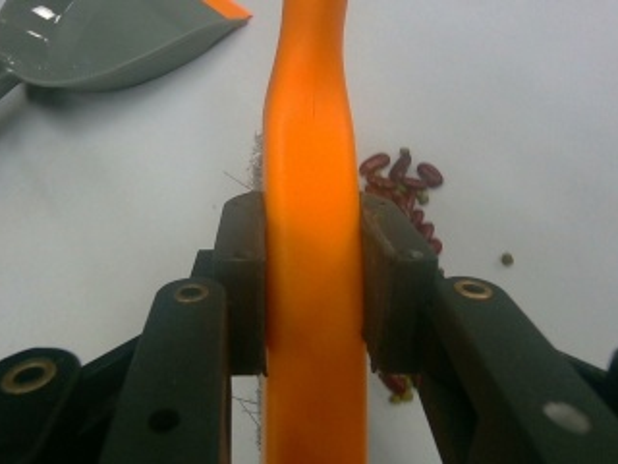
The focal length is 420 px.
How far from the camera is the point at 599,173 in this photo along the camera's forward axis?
0.205 meters

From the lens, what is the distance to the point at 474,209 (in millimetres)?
208

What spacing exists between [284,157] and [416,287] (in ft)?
0.111

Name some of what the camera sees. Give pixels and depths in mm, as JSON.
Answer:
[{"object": "handle", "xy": [315, 194], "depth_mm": 81}]

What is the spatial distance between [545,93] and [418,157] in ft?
0.239

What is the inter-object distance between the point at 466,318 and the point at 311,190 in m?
0.035

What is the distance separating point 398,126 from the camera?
0.769 feet

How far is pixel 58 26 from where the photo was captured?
1.057ft

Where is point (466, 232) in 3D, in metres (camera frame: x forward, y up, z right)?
(0.204, 0.000, 0.074)

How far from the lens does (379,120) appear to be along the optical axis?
0.782ft

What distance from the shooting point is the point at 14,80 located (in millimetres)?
277

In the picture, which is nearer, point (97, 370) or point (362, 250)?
point (97, 370)

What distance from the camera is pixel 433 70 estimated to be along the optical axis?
0.245m

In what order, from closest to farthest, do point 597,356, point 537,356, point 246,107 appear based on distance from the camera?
point 537,356
point 597,356
point 246,107

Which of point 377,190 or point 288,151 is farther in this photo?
point 377,190

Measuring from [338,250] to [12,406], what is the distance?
2.39 inches

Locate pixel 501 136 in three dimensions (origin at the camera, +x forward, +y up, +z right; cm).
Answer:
(22.1, 4.9, 9.7)

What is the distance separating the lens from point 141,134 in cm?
26.9
